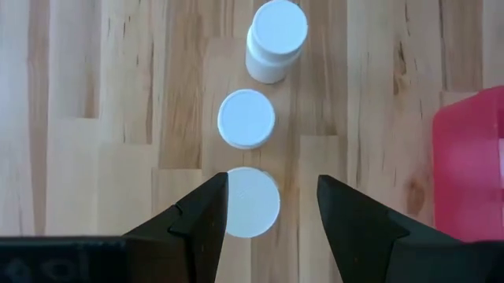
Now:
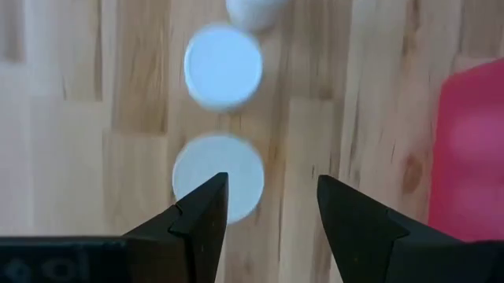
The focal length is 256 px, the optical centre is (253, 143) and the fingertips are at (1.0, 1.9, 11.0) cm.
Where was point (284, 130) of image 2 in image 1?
[297, 163]
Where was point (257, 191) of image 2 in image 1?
[274, 211]
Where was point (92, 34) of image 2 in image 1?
[145, 92]
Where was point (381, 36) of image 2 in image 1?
[374, 80]
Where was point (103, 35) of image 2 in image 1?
[153, 92]
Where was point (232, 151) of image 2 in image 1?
[254, 181]
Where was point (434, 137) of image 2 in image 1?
[432, 163]
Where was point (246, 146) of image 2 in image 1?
[264, 176]
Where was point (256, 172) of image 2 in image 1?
[273, 196]
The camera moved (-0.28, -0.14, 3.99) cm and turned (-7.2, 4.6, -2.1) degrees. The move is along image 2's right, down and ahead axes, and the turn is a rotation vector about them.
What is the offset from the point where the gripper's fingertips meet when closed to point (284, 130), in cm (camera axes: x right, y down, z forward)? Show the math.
Match in image 1: (297, 163)
Lens distortion: small
Without the rotation = (297, 163) rotated by (7.2, -4.6, 2.1) degrees = (276, 132)
Shift in x = 276 − 284 = -8 px, too small to triangulate
Depth by eye ≈ 19.4 cm
Right of the camera = (x − centre x) × depth ÷ focal length = (284 − 253) × 19.4 ÷ 256 = 2.3 cm
Down from the camera = (y − centre y) × depth ÷ focal length = (130 − 143) × 19.4 ÷ 256 = -1.0 cm
Offset = (right, down, depth) − fingertips = (2.3, -1.0, 19.4) − (1.0, 1.9, 11.0) = (1.3, -2.9, 8.4) cm
Would the fingertips close on that exact spot? no
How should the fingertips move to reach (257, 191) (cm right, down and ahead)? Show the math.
Match in image 1: (274, 211)
Lens distortion: small
Without the rotation = (274, 211) rotated by (7.2, -4.6, 2.1) degrees = (251, 178)
Shift in y = 178 − 191 = -13 px
Pixels from centre = 178 − 143 = 35 px
Depth = (focal length × move down − pixels from centre × move ahead) ÷ shift = (256 × (-0.14) − 35 × 3.99) ÷ (-13) = (-35.84 − 139.65) ÷ (-13) = -175.49 ÷ (-13) = 13.5 cm
Right of the camera = (x − centre x) × depth ÷ focal length = (257 − 253) × 13.5 ÷ 256 = 0.2 cm
Down from the camera = (y − centre y) × depth ÷ focal length = (191 − 143) × 13.5 ÷ 256 = 2.5 cm
Offset = (right, down, depth) − fingertips = (0.2, 2.5, 13.5) − (1.0, 1.9, 11.0) = (-0.8, 0.6, 2.5) cm
Would the fingertips close on that exact spot? no
